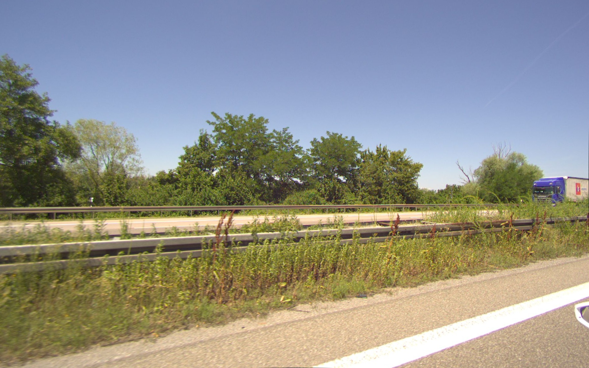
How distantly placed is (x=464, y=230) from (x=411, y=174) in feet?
106

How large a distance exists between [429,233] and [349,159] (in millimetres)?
29468

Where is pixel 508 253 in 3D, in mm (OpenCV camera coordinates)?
(4793, 1456, 6835)

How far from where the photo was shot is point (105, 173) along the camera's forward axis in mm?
27219

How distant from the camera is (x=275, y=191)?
33.9 metres

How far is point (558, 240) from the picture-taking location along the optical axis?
8.43m

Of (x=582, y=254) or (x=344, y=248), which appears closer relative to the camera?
(x=344, y=248)

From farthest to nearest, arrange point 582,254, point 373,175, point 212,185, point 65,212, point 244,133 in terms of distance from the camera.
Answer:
1. point 373,175
2. point 244,133
3. point 212,185
4. point 65,212
5. point 582,254

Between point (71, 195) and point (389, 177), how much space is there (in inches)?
1212

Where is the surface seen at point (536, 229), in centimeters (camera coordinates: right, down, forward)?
(714, 125, 900)

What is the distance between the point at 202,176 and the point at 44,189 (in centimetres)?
1049

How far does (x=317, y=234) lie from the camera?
502 centimetres

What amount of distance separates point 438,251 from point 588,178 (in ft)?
165

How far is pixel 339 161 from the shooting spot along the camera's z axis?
3506cm

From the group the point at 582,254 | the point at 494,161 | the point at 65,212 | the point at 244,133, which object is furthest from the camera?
the point at 494,161

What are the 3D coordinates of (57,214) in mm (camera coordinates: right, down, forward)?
(-15622, 1778, 19749)

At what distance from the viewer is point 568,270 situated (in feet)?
18.2

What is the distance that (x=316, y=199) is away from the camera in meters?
29.5

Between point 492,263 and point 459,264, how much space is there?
102 cm

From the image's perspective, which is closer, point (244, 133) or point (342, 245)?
point (342, 245)

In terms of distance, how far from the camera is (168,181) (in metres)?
26.7

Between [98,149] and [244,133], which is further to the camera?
[244,133]

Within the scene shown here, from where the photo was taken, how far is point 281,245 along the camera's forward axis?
15.0 ft
